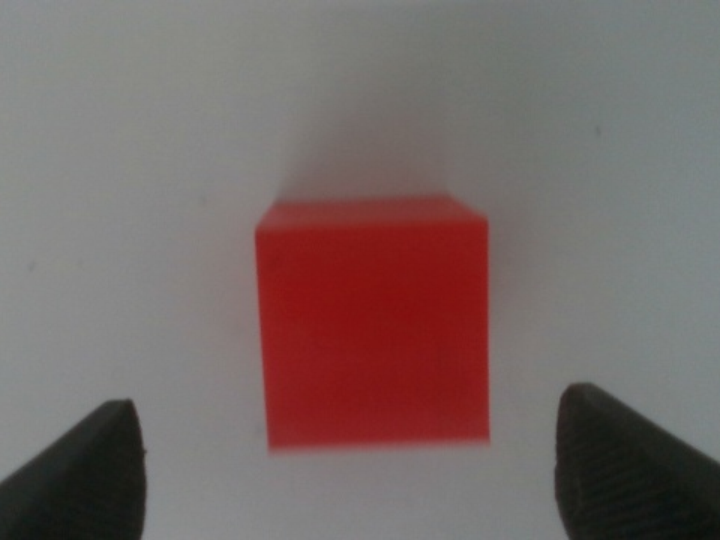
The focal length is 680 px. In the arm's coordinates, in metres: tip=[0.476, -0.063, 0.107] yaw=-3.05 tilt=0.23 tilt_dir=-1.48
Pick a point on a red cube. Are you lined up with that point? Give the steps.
Red cube: at (375, 326)
Where the gripper would land: (358, 389)
Offset right in the image ~ 0.004 m
Offset up in the image ~ 0.014 m
Image right, in the arm's axes = (cos(yaw), sin(yaw)) = (cos(-3.05), sin(-3.05)) = (-0.996, -0.091)
Image up, in the arm's axes = (-sin(yaw), cos(yaw)) = (0.091, -0.996)
Move = offset right * image right + offset up * image up = 0.004 * (-0.996, -0.091) + 0.014 * (0.091, -0.996) = (-0.003, -0.014) m
Goal = tip + move = (0.476, -0.063) + (-0.003, -0.014) = (0.473, -0.077) m
Length of the move = sqrt((-0.003)**2 + (-0.014)**2) = 0.014 m
Lined up (within 0.02 m)? 0.014 < 0.02, so yes
